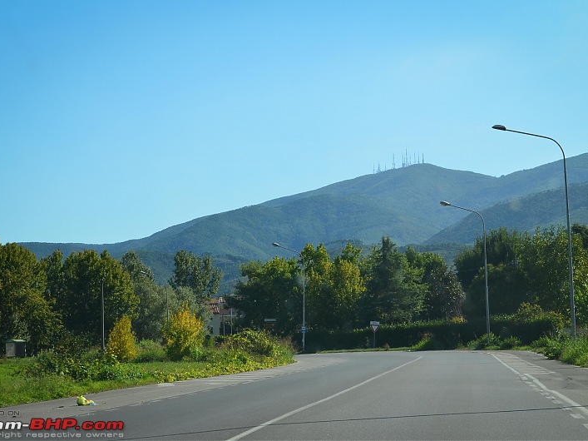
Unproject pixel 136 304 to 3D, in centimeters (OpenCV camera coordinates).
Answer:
(-1773, 953, 7785)

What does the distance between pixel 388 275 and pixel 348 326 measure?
7517 millimetres

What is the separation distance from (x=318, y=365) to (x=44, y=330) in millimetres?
44329

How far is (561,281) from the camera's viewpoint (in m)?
60.3

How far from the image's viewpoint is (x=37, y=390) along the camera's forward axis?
53.5ft

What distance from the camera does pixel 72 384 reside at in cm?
1807

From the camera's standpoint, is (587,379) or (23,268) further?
(23,268)

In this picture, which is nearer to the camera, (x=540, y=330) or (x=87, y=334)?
(x=540, y=330)

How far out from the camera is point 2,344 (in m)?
64.2

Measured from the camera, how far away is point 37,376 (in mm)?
18924

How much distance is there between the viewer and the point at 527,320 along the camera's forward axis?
192 ft

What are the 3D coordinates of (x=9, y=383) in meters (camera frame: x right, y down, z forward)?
(-7.49, 4.28, 18.21)

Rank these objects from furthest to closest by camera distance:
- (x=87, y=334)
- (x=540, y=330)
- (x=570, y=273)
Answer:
(x=87, y=334) > (x=540, y=330) > (x=570, y=273)

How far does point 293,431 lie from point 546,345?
101 feet

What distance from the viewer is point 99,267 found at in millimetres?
72940

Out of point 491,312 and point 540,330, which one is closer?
point 540,330

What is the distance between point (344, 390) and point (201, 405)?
436 centimetres

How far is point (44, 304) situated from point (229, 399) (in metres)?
57.4

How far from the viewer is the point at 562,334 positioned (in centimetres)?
3893

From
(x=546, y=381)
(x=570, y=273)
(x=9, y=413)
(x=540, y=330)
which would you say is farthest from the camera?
(x=540, y=330)

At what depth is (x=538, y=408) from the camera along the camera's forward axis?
496 inches

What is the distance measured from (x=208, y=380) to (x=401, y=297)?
183 ft

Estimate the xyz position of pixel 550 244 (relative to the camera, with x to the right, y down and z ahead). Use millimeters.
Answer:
(23655, 2183, 63162)
